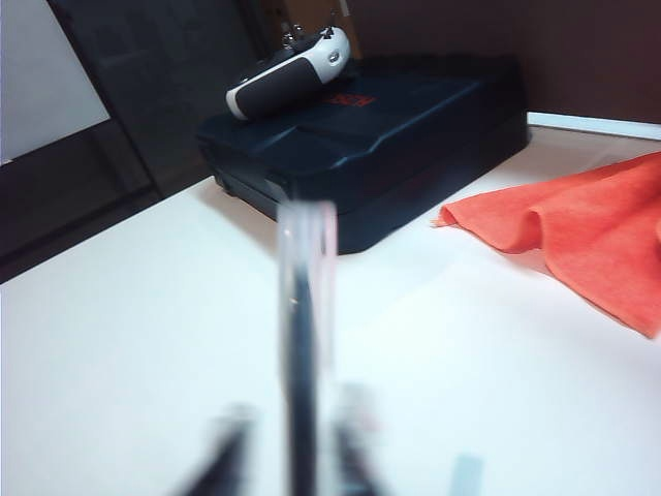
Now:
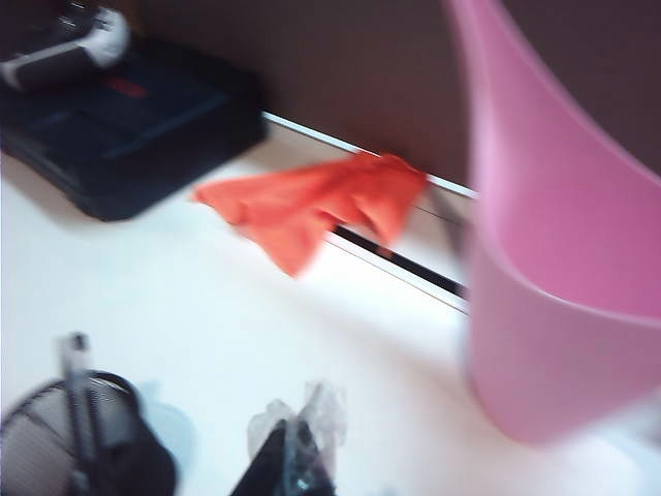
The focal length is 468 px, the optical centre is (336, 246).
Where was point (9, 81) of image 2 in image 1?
[233, 108]
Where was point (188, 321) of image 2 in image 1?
[466, 403]
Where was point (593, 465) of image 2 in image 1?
out of view
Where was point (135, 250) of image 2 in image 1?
[370, 290]
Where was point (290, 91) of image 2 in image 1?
[572, 67]
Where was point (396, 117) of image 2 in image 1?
out of view
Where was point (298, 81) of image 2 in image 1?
[589, 46]
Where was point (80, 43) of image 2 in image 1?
[301, 55]
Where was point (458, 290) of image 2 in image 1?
out of view
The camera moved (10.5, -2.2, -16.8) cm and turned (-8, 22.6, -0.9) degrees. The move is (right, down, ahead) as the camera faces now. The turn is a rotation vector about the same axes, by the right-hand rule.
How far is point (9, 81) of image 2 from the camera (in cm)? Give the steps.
In image 1: (233, 108)
Lens distortion: small
With the camera's turn undone = (233, 108) rotated by (8, -22.6, 0.9) degrees = (-3, -8)
Disparity in y = -8 - 81 = -89 px
Pixels from centre = -8 - 246 = -254 px
Depth = (focal length · move down - pixels from centre · move ahead) / disparity = (468 · (-2.2) - (-254) · (-16.8)) / (-89) = (-1029.6 - 4267.2) / (-89) = -5296.8 / (-89) = 59.5 cm
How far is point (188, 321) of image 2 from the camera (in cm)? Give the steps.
In image 1: (466, 403)
Lens distortion: small
With the camera's turn undone = (466, 403) rotated by (8, -22.6, 0.9) degrees = (275, 330)
Disparity in x = 275 - 188 = 87 px
Pixels from centre = 275 - 336 = -61 px
Depth = (focal length · move right - pixels from centre · move ahead) / disparity = (468 · 10.5 - (-61) · (-16.8)) / 87 = (4914 - 1024.8) / 87 = 3889.2 / 87 = 44.7 cm
